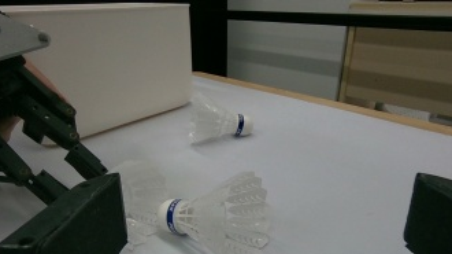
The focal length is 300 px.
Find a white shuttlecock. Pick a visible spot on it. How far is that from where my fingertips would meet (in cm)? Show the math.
Where the fingertips would meet: pixel (261, 187), depth: about 11.2 cm
White shuttlecock: pixel (215, 122), depth: about 36.5 cm
Ahead = object depth - fingertip depth = 36.5 - 11.2 = 25.3 cm
Right of the fingertips: about -3.5 cm
Down from the fingertips: about -6.0 cm
Straight-line distance = sqrt(ahead^2 + right^2 + down^2) = sqrt(25.3^2 + (-3.5)^2 + (-6.0)^2) = 26.2 cm
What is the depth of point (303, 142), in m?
0.366
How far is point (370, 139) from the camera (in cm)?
37.1
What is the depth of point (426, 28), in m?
0.931
